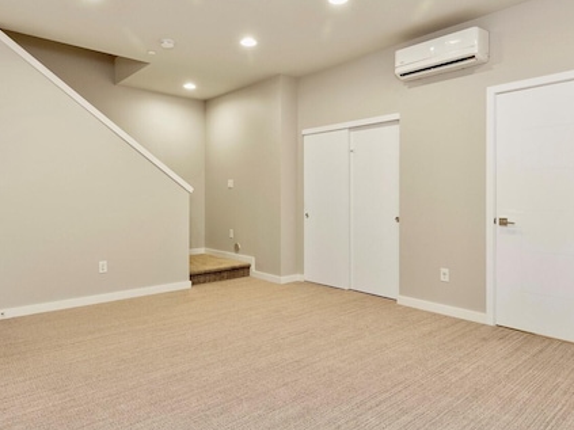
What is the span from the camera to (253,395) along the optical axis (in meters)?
2.43

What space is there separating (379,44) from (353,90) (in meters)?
0.64

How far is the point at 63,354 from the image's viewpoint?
9.91 feet

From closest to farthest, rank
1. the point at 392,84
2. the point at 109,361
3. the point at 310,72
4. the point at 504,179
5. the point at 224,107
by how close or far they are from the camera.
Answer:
the point at 109,361
the point at 504,179
the point at 392,84
the point at 310,72
the point at 224,107

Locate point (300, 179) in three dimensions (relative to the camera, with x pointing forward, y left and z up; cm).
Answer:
(554, -18, 47)

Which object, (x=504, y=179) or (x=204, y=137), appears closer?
(x=504, y=179)

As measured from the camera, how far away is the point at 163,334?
3.47 m

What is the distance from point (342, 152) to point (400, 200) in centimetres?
99

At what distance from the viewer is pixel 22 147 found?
391 cm

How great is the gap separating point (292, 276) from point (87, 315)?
249cm

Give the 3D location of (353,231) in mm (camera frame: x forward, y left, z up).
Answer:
(5006, -784, -189)

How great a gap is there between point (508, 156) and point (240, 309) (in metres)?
2.81

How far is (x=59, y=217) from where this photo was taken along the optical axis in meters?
4.14

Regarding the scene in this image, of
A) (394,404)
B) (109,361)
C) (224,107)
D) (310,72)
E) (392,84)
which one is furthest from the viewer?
(224,107)

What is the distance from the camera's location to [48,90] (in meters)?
4.03

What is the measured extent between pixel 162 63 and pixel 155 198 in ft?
5.26

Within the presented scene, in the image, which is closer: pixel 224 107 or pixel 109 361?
pixel 109 361

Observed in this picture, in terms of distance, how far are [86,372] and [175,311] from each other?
1440 millimetres

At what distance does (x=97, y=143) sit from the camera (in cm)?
437

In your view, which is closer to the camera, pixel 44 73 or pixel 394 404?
pixel 394 404

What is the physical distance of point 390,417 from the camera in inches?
86.7

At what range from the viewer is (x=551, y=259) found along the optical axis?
3374 mm

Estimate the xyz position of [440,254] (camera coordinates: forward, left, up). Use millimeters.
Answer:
(4086, -1474, -375)
